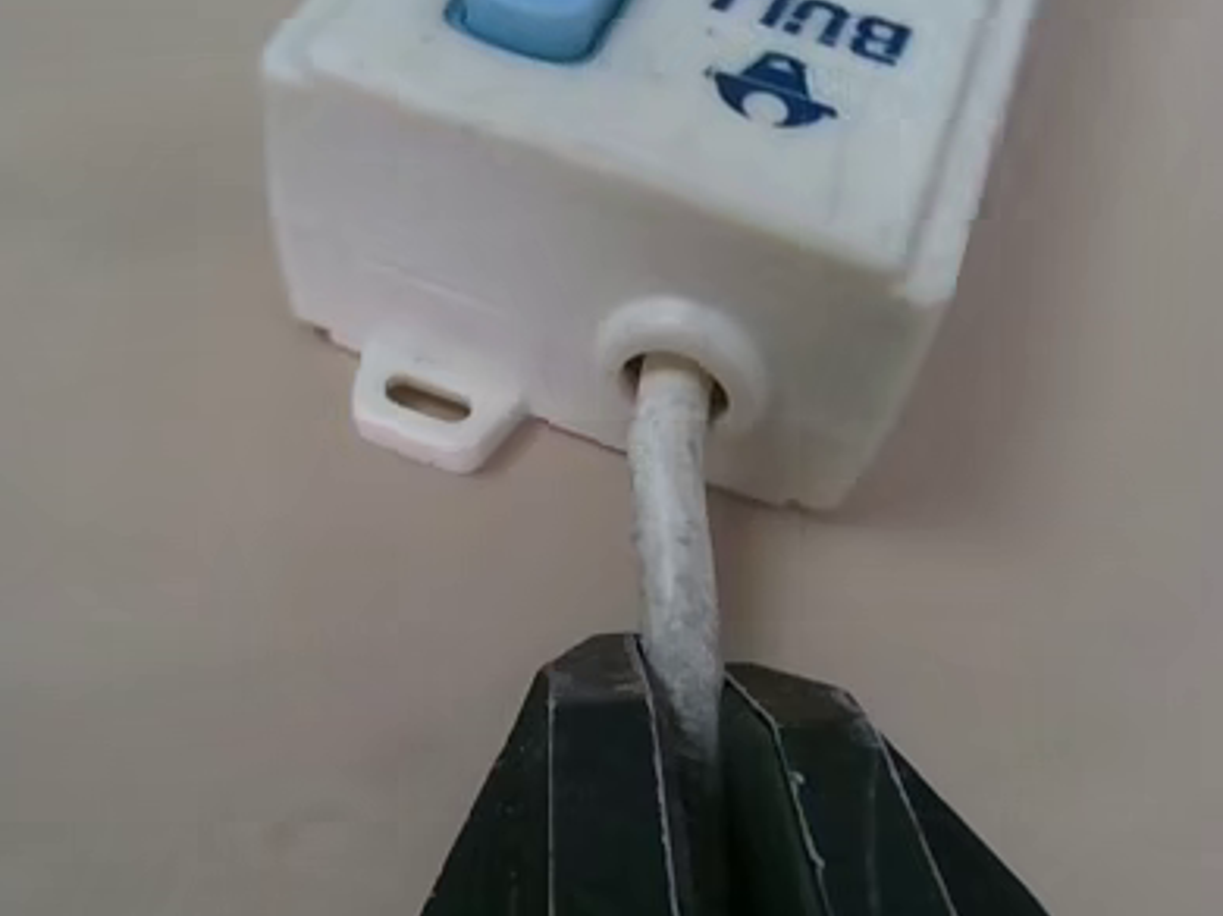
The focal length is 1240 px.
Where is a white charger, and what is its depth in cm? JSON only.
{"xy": [644, 86], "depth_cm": 11.1}
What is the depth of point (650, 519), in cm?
9.7
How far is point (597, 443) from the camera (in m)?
0.131
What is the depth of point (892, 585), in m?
0.126
